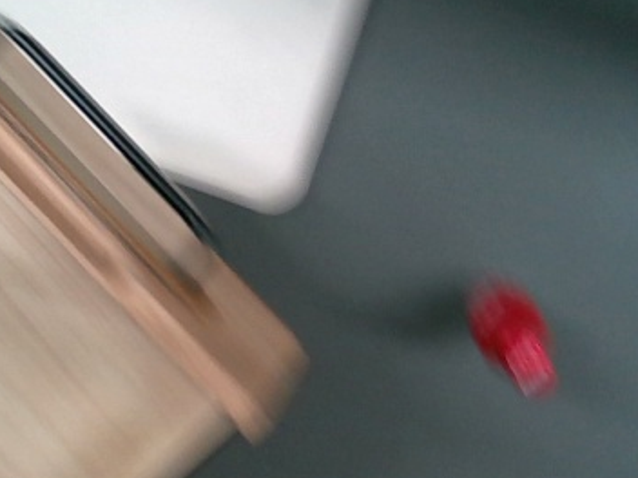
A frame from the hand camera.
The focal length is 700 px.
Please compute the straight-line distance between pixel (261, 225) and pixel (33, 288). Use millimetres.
242
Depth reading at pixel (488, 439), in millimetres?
620
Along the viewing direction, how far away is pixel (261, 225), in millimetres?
612
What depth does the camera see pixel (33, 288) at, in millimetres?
405
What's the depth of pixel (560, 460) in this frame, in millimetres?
610
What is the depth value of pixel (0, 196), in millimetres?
399
